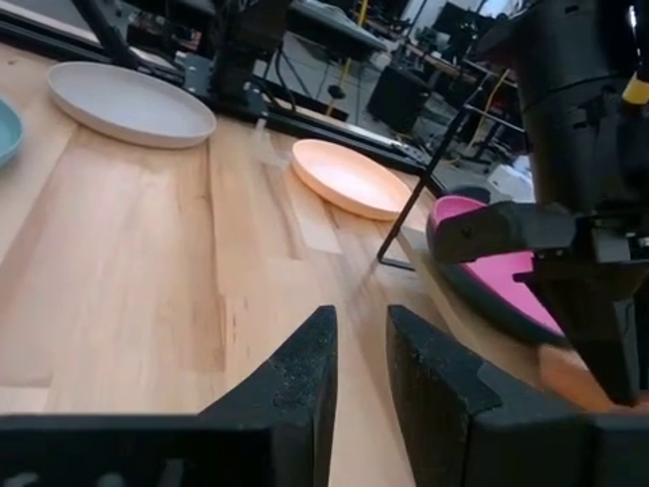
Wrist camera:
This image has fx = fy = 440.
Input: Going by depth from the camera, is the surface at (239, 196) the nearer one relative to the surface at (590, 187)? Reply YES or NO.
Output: NO
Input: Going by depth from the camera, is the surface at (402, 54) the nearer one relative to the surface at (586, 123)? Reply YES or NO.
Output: NO
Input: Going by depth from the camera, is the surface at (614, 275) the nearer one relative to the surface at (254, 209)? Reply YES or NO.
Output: YES
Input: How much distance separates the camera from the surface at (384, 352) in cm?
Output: 35.5 cm
